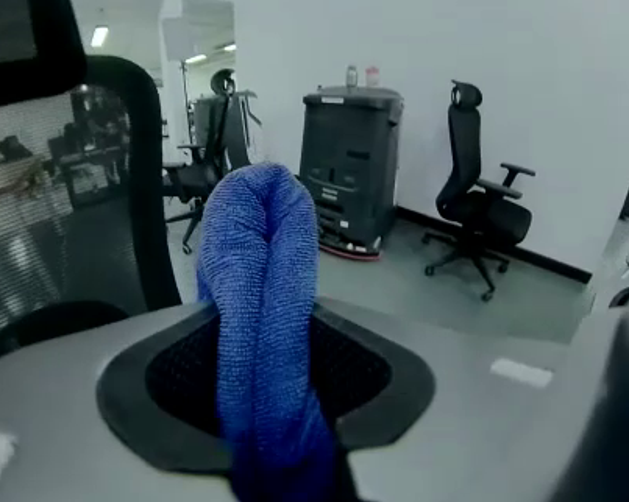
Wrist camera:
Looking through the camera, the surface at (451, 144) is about 3.9 ft away.
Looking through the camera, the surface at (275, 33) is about 5.8 ft away.
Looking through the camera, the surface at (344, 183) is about 4.5 ft away.
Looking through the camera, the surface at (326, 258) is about 5.3 ft away.
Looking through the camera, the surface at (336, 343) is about 0.3 ft away.
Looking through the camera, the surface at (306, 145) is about 4.5 ft away.
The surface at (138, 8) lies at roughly 4.3 ft from the camera.
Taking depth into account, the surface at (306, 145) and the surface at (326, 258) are 2.4 ft apart.
